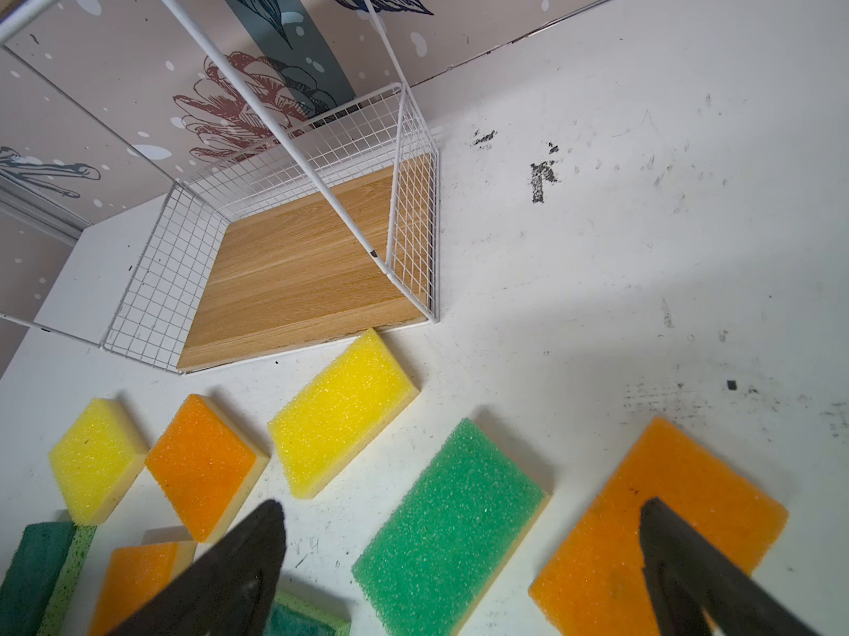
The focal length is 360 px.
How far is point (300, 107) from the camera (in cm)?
53.7
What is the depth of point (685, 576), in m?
0.075
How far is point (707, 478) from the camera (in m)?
0.185
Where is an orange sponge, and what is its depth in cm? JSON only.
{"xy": [207, 465], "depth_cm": 30.8}
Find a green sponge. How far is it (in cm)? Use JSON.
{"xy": [426, 568], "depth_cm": 21.2}
